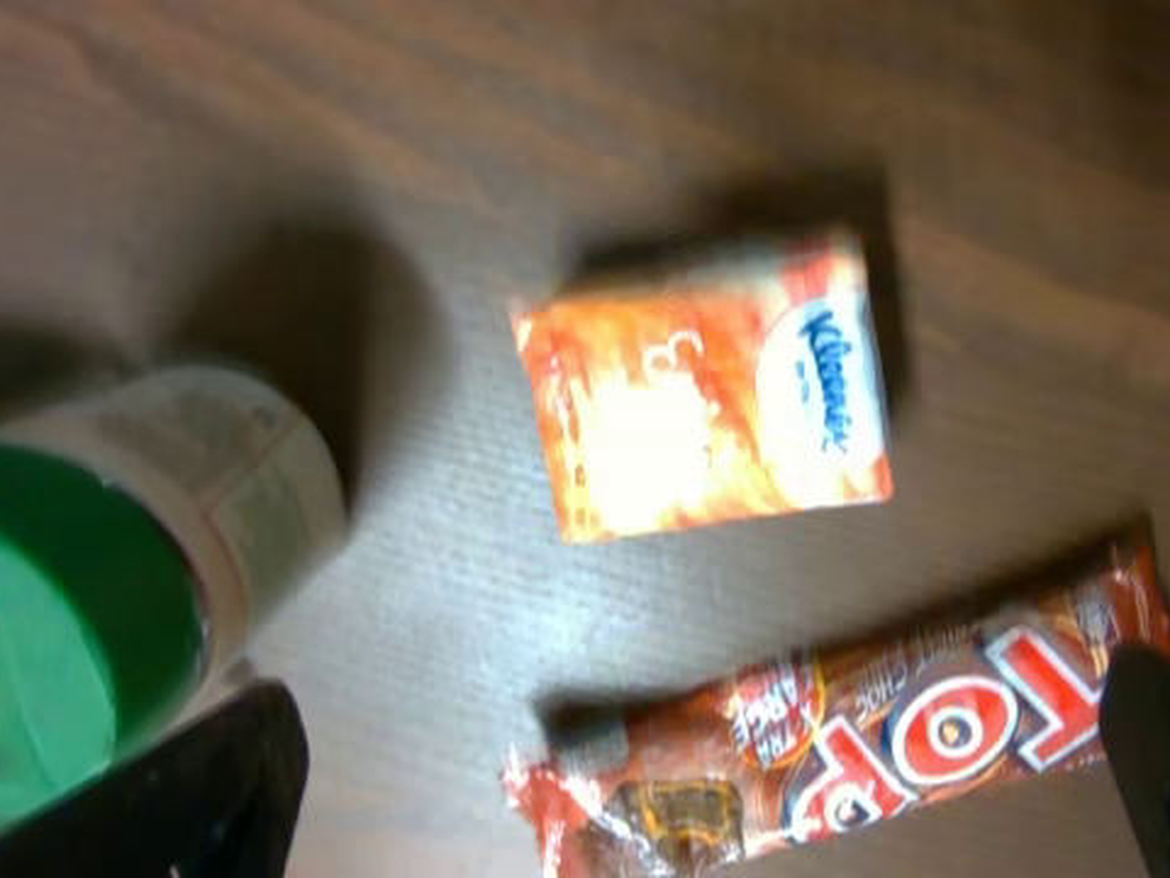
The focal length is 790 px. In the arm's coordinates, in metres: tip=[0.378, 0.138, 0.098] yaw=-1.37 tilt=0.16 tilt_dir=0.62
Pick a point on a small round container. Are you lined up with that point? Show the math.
Small round container: pixel (127, 520)
Where the gripper would land: (705, 501)
Error right in the image ≈ -0.101 m
Error up in the image ≈ 0.006 m, ignoring height (the point only appears below the landing spot because of the viewpoint)
Image right, in the arm's axes = (cos(yaw), sin(yaw)) = (cos(-1.37), sin(-1.37)) = (0.199, -0.980)
Image up, in the arm's axes = (-sin(yaw), cos(yaw)) = (0.980, 0.199)
Move = error right × image right + error up × image up = -0.101 × (0.199, -0.980) + 0.006 × (0.980, 0.199) = (-0.014, 0.100) m
Goal = tip + move = (0.378, 0.138) + (-0.014, 0.100) = (0.364, 0.238) m
Distance to move = √((-0.014)² + 0.100²) = 0.101 m
Lined up (within 0.02 m)? 0.101 ≥ 0.02, so no
